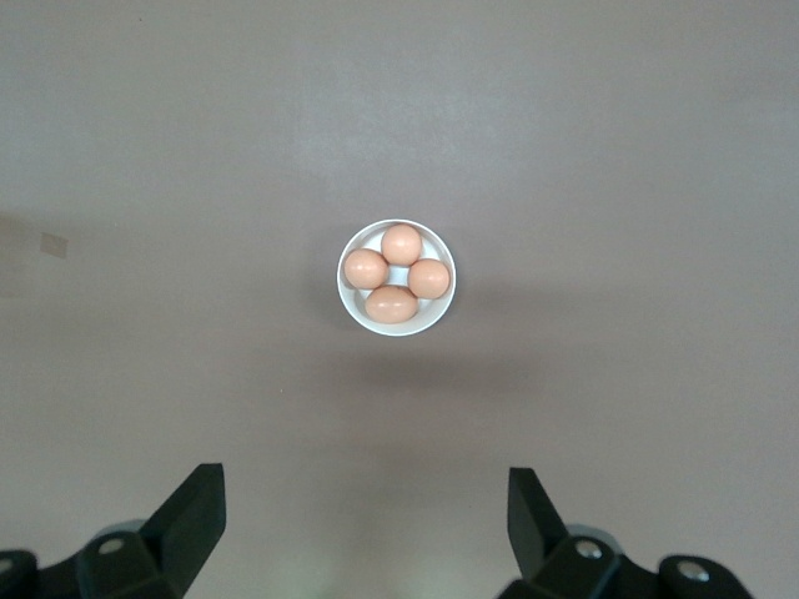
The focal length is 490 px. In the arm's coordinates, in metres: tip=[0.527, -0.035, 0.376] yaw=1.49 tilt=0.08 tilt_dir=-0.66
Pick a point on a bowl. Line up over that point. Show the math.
Bowl: at (367, 237)
Going straight down, the gripper lands at: (403, 299)
Error right in the image ≈ -0.037 m
Error up in the image ≈ 0.061 m
Image right, in the arm's axes = (cos(yaw), sin(yaw)) = (cos(1.49), sin(1.49)) = (0.081, 0.997)
Image up, in the arm's axes = (-sin(yaw), cos(yaw)) = (-0.997, 0.081)
Move = error right · image right + error up · image up = -0.037 · (0.081, 0.997) + 0.061 · (-0.997, 0.081) = (-0.064, -0.032) m
New position = tip + move = (0.527, -0.035) + (-0.064, -0.032) = (0.463, -0.067) m
Distance to move = √((-0.064)² + (-0.032)²) = 0.072 m
Lined up before moving (within 0.02 m)? 0.072 ≥ 0.02, so no
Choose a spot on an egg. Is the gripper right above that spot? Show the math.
Egg: at (392, 305)
Going straight down, the gripper lands at: (403, 299)
Error right in the image ≈ -0.011 m
Error up in the image ≈ -0.005 m
Image right, in the arm's axes = (cos(yaw), sin(yaw)) = (cos(1.49), sin(1.49)) = (0.081, 0.997)
Image up, in the arm's axes = (-sin(yaw), cos(yaw)) = (-0.997, 0.081)
Move = error right · image right + error up · image up = -0.011 · (0.081, 0.997) + (-0.005) · (-0.997, 0.081) = (0.004, -0.011) m
New position = tip + move = (0.527, -0.035) + (0.004, -0.011) = (0.531, -0.046) m
Distance to move = √(0.004² + (-0.011)²) = 0.012 m
Lined up (within 0.02 m)? 0.012 < 0.02, so yes
